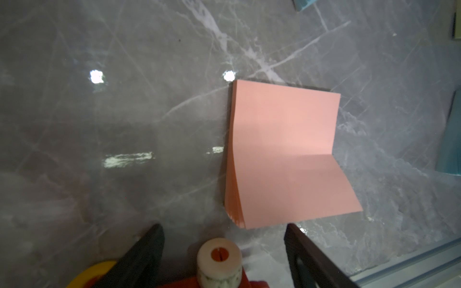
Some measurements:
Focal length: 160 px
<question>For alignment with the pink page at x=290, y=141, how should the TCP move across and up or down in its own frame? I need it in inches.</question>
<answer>right by 1.7 in, then up by 1.6 in</answer>
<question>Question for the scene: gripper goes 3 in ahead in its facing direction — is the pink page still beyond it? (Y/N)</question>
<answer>N</answer>
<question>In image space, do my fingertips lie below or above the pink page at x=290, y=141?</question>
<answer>below</answer>
